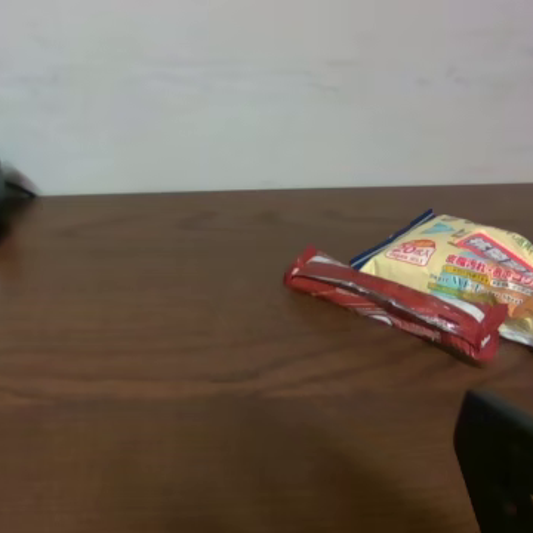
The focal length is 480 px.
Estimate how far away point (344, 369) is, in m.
0.33
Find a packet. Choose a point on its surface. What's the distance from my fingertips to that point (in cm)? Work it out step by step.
Where the fingertips would meet: pixel (203, 441), depth ~ 9.5 cm
Packet: pixel (456, 324), depth ~ 33.0 cm
Forward = object depth - fingertip depth = 33.0 - 9.5 = 23.5 cm
Right of the fingertips ~ 17.4 cm
Down from the fingertips ~ 0.7 cm
Straight-line distance = sqrt(forward**2 + right**2 + down**2) = sqrt(23.5**2 + 17.4**2 + 0.7**2) = 29.2 cm
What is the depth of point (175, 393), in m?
0.32
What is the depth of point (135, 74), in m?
0.53
